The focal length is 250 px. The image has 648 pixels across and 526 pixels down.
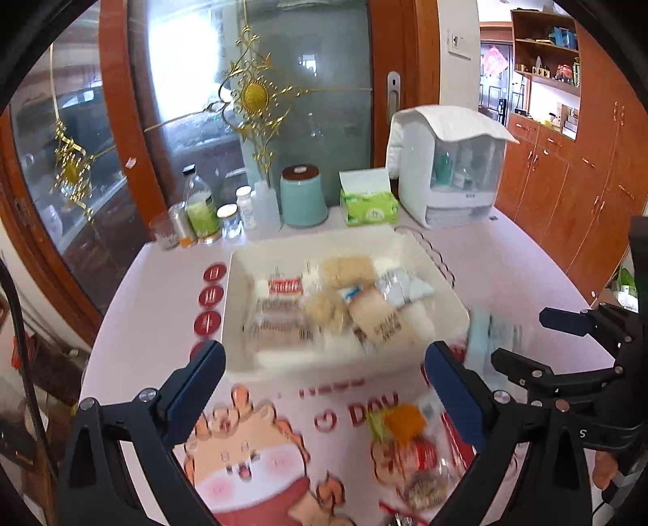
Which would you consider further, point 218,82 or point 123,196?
point 123,196

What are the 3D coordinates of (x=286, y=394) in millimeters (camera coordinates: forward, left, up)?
(313, 49, -166)

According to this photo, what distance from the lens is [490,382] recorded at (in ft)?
0.874

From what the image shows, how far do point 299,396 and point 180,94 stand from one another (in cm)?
68.5

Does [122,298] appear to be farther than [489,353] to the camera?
Yes

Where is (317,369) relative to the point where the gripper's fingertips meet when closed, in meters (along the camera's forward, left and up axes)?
(0.130, 0.005, -0.070)

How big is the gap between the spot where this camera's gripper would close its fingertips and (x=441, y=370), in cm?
6.4

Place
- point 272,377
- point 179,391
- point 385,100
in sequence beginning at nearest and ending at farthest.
point 179,391 → point 272,377 → point 385,100

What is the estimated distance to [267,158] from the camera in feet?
1.912

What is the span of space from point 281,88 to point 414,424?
0.690m

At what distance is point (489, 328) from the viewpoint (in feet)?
1.071

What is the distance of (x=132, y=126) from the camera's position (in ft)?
1.315

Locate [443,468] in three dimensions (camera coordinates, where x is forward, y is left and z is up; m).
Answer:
(0.213, -0.152, -0.244)

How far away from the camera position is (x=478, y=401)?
0.210 ft

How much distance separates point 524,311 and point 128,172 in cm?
99.2

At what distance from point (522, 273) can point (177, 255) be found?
0.851 meters

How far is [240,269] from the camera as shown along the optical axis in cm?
42.0

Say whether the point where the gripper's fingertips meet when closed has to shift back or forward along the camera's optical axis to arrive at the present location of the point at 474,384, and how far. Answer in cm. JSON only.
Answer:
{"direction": "back", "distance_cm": 5.8}

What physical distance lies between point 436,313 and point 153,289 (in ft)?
1.907

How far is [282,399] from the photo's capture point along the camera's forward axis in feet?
1.007

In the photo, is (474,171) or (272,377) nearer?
(272,377)

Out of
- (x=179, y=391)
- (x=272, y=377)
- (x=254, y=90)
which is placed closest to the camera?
(x=179, y=391)

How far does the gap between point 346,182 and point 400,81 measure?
32.6 centimetres

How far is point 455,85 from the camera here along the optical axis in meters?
0.472

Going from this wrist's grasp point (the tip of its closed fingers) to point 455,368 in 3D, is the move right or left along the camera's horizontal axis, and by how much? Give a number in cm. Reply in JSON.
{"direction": "right", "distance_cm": 5.2}

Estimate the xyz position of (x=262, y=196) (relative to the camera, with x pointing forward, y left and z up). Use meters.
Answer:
(0.540, 0.138, 0.178)

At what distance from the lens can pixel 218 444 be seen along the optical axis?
0.837ft
